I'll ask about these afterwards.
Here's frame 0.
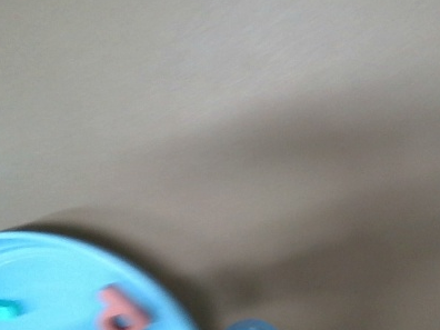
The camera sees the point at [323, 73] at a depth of 21.2 cm.
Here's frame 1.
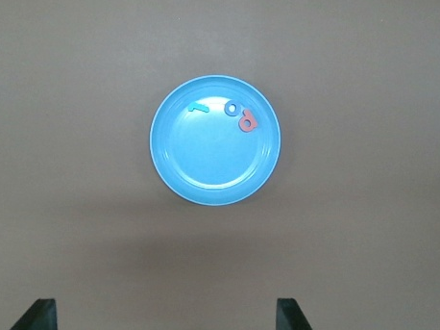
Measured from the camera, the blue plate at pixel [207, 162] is 58.3 cm away.
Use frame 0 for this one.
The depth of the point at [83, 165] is 24.3 cm.
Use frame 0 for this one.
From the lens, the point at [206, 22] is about 21.9 cm away.
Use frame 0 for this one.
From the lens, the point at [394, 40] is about 20.3 cm away.
